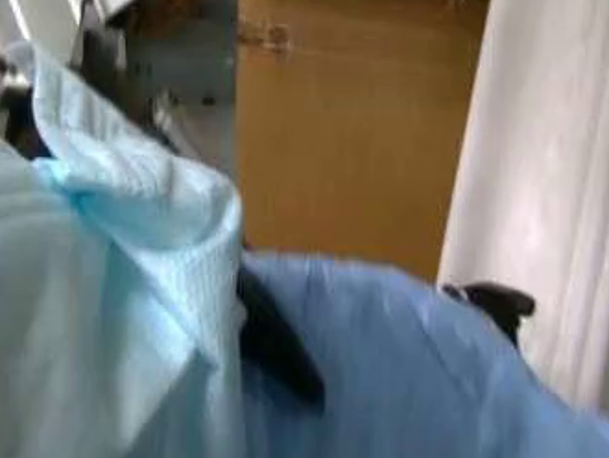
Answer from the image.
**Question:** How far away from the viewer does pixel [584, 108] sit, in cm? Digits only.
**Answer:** 55

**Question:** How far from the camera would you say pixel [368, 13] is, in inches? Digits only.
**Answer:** 30

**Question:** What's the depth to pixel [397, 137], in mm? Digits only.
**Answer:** 810

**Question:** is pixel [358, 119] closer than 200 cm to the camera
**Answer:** yes

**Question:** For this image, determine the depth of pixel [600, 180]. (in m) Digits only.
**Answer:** 0.54

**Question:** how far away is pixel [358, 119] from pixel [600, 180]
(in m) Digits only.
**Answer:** 0.34

